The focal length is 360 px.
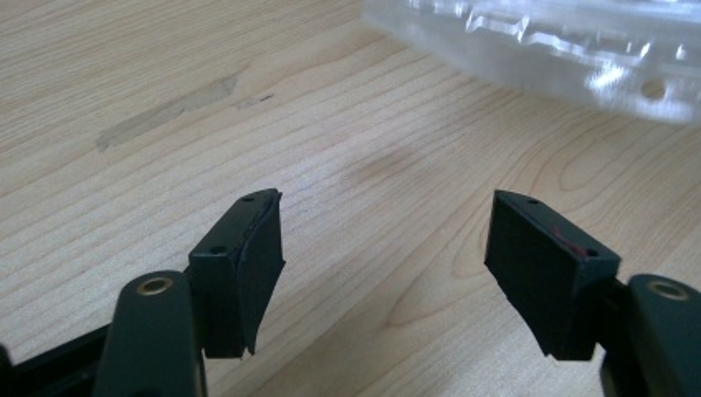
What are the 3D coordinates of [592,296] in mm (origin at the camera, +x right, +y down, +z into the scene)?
(46, 19, 68)

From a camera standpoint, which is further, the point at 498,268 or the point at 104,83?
the point at 104,83

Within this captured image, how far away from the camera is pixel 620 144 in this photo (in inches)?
6.66

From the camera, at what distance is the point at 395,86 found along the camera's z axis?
17.1 centimetres

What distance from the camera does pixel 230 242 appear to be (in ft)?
0.232

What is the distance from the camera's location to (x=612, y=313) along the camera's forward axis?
2.56 inches

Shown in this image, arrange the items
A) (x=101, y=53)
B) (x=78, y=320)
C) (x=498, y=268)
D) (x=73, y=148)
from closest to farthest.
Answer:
(x=498, y=268), (x=78, y=320), (x=73, y=148), (x=101, y=53)

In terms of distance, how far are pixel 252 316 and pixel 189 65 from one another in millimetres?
134

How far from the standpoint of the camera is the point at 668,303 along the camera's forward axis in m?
0.059

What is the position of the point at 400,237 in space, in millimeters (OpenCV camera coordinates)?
(19, 15, 138)

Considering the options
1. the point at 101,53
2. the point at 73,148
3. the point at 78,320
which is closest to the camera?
the point at 78,320

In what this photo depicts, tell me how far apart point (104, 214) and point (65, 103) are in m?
0.057

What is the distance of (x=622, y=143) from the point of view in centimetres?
16.9

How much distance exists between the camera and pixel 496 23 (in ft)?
0.647

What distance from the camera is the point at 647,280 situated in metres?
0.064

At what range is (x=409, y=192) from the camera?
14.7 cm

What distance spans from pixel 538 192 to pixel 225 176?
0.428ft

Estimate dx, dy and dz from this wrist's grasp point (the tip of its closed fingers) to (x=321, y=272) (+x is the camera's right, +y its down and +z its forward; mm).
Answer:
(-20, 19, 16)

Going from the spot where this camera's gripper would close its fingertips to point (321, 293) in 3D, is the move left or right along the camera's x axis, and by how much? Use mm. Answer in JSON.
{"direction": "left", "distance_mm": 20}

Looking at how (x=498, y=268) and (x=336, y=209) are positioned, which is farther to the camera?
(x=336, y=209)

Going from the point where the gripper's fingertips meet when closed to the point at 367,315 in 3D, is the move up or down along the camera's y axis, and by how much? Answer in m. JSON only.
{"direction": "down", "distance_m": 0.033}

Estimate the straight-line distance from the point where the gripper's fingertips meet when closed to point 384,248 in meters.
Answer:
0.025

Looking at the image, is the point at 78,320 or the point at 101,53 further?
the point at 101,53

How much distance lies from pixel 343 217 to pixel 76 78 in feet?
0.430

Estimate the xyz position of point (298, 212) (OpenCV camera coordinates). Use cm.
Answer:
(-2.0, 0.5, 13.9)

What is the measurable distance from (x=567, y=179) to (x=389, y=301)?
9.8 centimetres

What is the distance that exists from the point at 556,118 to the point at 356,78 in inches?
3.87
